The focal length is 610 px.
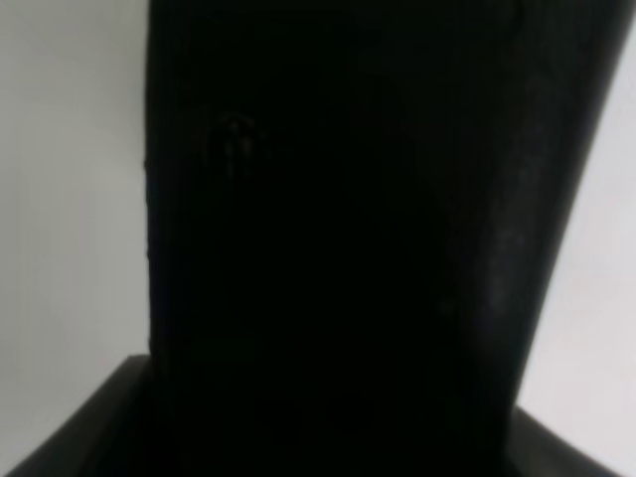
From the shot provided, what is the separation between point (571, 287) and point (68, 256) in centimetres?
19.6

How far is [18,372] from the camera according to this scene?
0.825 ft

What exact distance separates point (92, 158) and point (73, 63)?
0.034 metres

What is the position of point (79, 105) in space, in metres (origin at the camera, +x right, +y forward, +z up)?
(-0.090, 0.226, 0.053)

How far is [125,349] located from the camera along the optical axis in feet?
0.817

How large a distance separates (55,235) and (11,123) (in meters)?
0.044

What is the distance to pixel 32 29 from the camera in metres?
0.220

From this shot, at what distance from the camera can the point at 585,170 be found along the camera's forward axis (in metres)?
0.230

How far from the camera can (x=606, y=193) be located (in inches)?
9.00

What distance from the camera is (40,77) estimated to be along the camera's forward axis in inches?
8.82

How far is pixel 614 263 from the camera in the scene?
23.6cm

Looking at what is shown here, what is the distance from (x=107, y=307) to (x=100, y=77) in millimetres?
88

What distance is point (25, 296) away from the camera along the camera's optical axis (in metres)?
0.244

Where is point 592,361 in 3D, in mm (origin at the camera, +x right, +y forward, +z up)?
(107, 246, -44)
